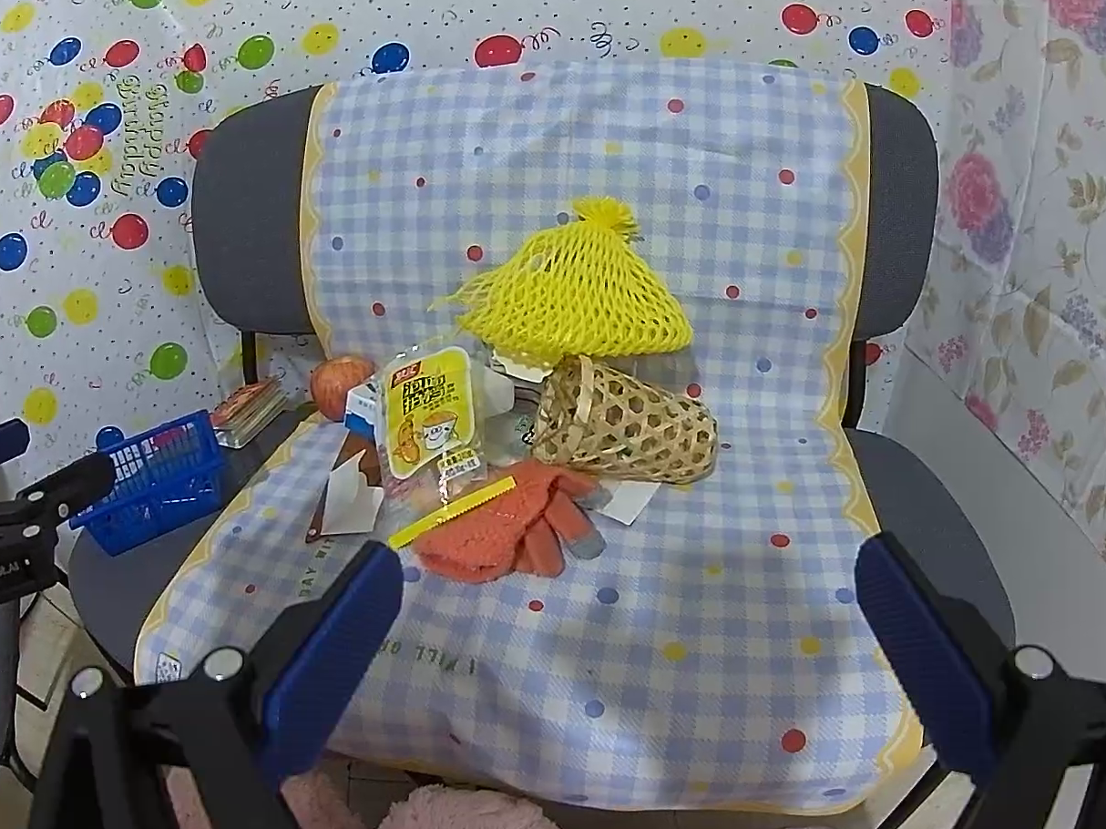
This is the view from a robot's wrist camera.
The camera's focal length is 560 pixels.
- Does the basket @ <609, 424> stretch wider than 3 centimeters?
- Yes
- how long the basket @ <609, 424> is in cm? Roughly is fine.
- Approximately 15 centimeters
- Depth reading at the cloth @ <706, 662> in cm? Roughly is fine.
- Approximately 32 centimeters
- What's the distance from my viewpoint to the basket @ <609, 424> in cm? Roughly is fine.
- Approximately 40 centimeters
